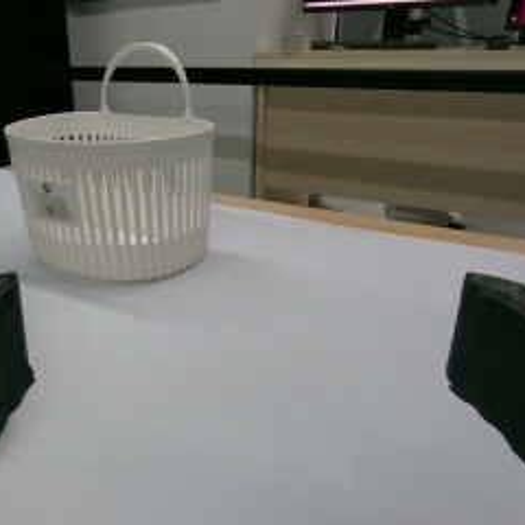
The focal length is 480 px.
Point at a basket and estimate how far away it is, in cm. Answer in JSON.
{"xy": [112, 169], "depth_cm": 30.0}
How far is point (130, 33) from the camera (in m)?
1.558
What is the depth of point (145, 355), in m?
0.262
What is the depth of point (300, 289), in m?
0.329
